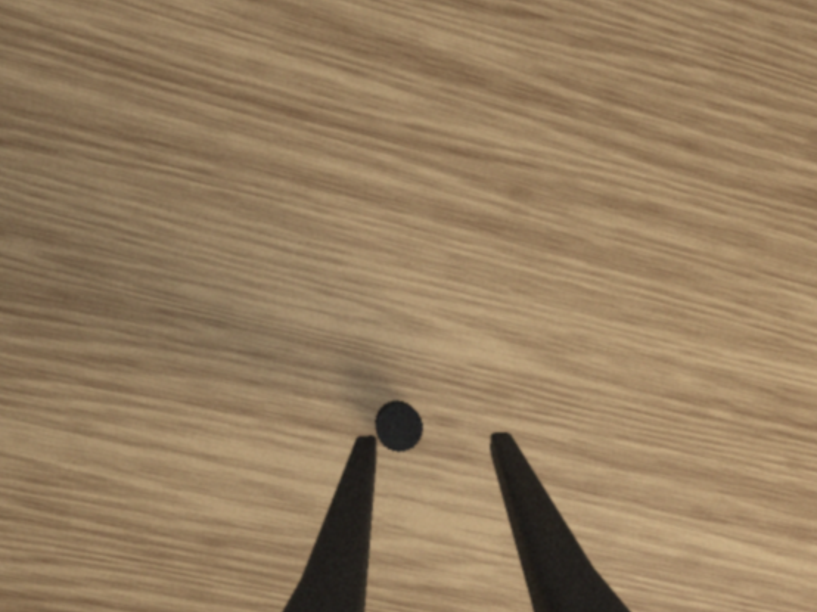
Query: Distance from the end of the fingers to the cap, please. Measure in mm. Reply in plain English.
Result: Distance from the fingertips to the cap: 16 millimetres.
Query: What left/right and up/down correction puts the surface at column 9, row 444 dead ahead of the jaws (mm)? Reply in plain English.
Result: The lateral and vertical move bringing the gripper in line with the surface at column 9, row 444 is 146 millimetres to the left and 8 millimetres down.
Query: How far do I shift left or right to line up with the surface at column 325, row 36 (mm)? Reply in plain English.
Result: The lateral move that lines the hand up with the surface at column 325, row 36 is 38 millimetres to the left.
